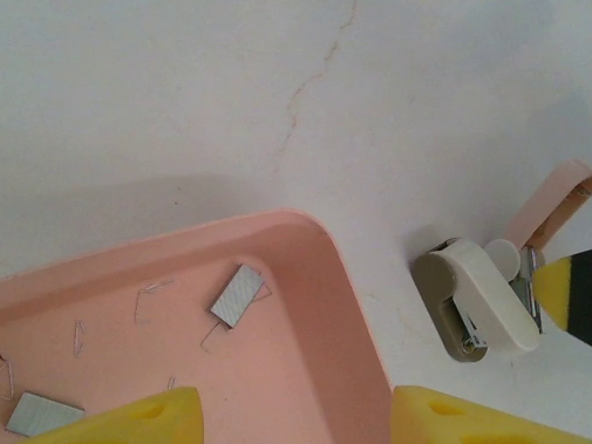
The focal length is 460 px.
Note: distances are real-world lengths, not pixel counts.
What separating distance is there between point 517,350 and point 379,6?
0.23 metres

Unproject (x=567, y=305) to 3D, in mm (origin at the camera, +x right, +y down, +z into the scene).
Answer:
(125, 38, 211)

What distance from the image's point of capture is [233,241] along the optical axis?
179 millimetres

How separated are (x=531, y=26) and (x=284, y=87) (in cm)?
28.2

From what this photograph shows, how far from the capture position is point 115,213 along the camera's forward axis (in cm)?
18.2

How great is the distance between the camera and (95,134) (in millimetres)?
188

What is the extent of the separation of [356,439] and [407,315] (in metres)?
0.07

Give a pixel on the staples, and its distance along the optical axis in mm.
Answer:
(238,295), 191 mm

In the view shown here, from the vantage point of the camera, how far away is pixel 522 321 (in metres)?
0.23

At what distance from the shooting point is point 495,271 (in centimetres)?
23.2

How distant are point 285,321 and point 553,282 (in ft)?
0.42

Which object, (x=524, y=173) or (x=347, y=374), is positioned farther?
(x=524, y=173)

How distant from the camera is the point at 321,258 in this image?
182 millimetres

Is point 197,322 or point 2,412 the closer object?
point 2,412

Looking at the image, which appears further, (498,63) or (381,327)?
(498,63)

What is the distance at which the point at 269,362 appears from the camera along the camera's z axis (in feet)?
0.64

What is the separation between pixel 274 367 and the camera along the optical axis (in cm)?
19.4

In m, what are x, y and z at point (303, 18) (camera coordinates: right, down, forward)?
(0.004, -0.117, 0.267)

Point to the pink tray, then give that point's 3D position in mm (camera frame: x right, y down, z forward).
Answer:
(349, 311), at (21, 34, 176)
